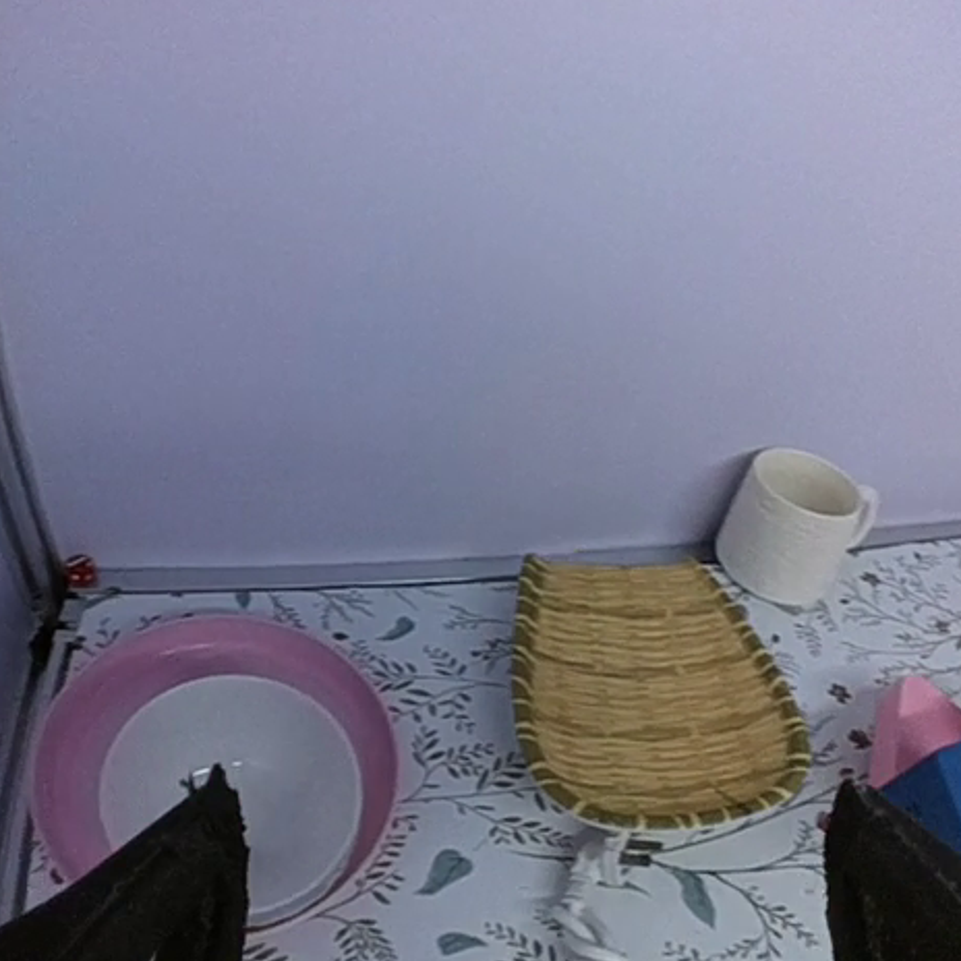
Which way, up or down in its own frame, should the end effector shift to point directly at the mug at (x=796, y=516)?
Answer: down
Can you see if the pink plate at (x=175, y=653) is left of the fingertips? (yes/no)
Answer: yes
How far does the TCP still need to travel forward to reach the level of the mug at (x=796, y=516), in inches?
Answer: 13.7 inches
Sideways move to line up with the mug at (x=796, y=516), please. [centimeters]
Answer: right by 18.0 centimeters
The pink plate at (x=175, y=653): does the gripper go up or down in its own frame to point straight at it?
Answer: down
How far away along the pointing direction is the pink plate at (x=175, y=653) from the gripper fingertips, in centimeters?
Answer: 22.1 centimeters
